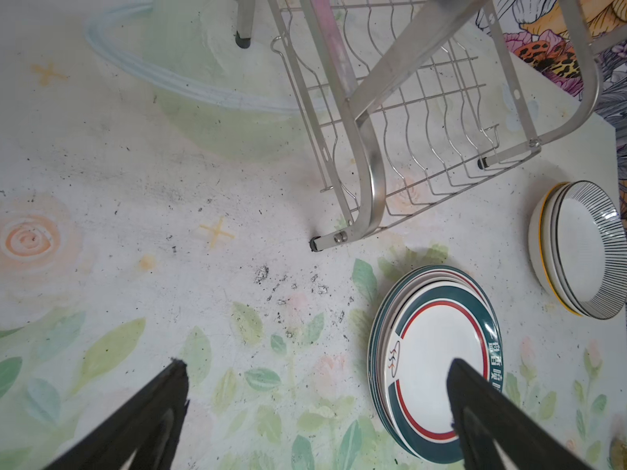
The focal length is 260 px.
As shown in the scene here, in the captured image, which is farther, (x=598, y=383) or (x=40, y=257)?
(x=598, y=383)

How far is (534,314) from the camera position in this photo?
420 millimetres

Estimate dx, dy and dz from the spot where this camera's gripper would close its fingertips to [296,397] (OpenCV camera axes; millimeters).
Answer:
(-19, 106, 179)

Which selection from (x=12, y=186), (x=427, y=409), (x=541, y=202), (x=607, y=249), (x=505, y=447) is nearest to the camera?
(x=505, y=447)

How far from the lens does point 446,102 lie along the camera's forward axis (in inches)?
15.60

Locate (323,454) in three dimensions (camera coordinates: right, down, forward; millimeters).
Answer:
(11, 212, 280)

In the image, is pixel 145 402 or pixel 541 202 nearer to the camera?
pixel 145 402

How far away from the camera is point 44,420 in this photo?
208 millimetres

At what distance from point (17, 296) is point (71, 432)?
0.348ft

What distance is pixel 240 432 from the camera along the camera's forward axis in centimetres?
25.4

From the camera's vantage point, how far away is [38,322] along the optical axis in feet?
0.693

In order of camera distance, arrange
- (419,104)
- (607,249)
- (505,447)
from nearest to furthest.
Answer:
(505,447) < (419,104) < (607,249)

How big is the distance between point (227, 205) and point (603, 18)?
25.65 inches

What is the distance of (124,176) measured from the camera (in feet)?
0.785

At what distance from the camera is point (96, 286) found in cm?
22.6

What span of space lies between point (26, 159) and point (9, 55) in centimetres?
8.4

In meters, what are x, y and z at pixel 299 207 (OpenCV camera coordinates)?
(-0.015, -0.030, 0.295)

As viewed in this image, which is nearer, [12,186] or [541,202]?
[12,186]

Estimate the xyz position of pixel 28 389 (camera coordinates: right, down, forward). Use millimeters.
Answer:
(-213, 108, 206)

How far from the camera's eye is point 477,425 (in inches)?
3.28

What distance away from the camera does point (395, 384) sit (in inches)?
11.16

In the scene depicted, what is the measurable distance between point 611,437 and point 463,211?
0.475 meters

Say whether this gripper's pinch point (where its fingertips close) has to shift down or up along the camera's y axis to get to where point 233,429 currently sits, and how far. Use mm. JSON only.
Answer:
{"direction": "down", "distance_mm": 120}

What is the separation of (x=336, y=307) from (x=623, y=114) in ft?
2.704

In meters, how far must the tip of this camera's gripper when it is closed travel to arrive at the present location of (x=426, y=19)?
0.142

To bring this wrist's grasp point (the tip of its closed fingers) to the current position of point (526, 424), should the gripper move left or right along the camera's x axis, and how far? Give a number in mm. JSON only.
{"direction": "right", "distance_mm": 52}

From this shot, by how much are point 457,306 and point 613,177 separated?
574mm
